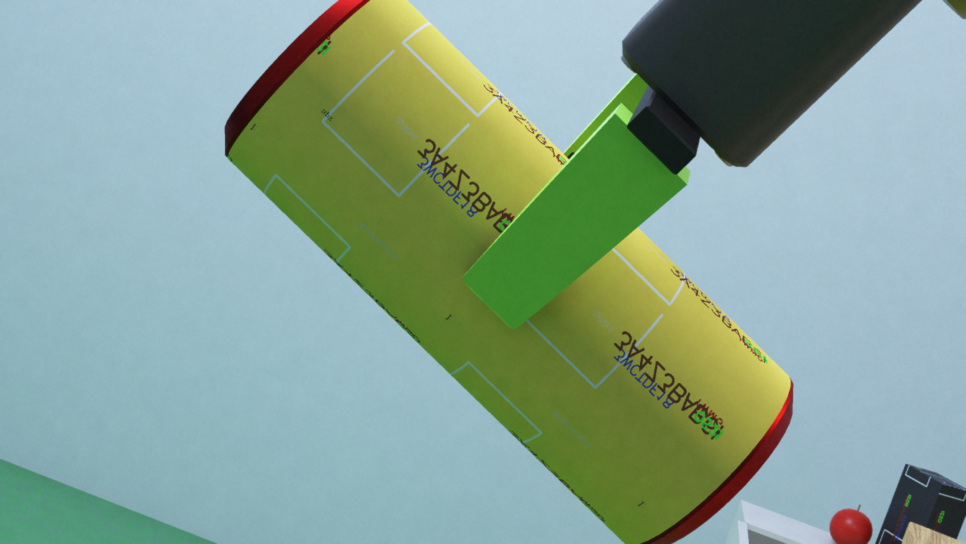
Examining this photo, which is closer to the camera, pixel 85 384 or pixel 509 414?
pixel 509 414

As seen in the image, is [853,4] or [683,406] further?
[683,406]

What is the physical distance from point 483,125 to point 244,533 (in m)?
3.332

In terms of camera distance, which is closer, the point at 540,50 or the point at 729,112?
the point at 729,112

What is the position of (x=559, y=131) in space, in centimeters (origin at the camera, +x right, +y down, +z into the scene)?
(16.8, -30.7, 341.8)

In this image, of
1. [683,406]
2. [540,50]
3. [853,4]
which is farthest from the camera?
[540,50]

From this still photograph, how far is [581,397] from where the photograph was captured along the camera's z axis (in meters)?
0.328

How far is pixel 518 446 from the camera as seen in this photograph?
3464 mm

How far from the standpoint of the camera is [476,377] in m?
0.338

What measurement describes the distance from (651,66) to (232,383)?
3305 millimetres

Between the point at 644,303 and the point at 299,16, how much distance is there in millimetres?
3235

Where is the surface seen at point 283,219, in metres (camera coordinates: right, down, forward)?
(-0.449, -0.118, 3.510)

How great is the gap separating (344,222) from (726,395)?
3.50 inches

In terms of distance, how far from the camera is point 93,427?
3.592m

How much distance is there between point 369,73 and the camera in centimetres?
32.4

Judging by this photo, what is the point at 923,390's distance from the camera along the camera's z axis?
3.342 metres

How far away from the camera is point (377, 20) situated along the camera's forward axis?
32.9cm

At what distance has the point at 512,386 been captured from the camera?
1.093 ft

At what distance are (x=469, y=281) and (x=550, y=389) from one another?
0.030 meters

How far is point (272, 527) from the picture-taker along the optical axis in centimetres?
354.7

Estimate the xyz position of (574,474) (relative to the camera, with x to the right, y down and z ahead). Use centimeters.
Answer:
(2.0, 4.4, 34.0)

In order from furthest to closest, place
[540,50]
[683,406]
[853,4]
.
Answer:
1. [540,50]
2. [683,406]
3. [853,4]

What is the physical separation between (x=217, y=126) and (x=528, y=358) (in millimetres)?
3267
